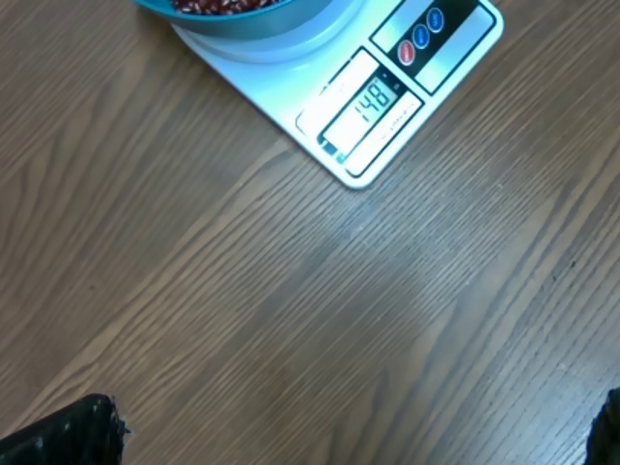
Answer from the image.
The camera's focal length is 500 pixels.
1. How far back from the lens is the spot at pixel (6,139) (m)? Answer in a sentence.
The spot at pixel (6,139) is at a depth of 0.378 m.
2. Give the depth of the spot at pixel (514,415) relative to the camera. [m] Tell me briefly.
The spot at pixel (514,415) sits 0.311 m from the camera.
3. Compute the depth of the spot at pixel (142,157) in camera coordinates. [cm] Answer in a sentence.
In camera coordinates, the spot at pixel (142,157) has a depth of 36.2 cm.
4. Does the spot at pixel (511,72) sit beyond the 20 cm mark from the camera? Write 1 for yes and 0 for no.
1
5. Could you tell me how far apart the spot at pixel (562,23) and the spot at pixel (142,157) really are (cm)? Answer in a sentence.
The spot at pixel (562,23) and the spot at pixel (142,157) are 30.5 cm apart.
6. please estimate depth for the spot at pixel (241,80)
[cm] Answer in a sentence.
In this image, the depth of the spot at pixel (241,80) is roughly 33.2 cm.
